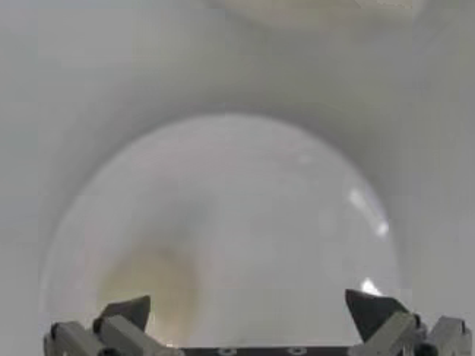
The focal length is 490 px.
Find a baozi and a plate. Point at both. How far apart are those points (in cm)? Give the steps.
Baozi: at (145, 280), depth ≈ 40.2 cm
Plate: at (240, 191), depth ≈ 41.5 cm
Offset in the image plane ≈ 10.8 cm
Depth offset = 41.5 - 40.2 = 1.3 cm
Distance = √(offset in the image plane² + depth offset²) = √(10.8² + 1.3²) = 10.9 cm
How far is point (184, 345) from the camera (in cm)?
41.1
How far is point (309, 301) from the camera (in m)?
0.435
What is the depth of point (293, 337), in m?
0.433
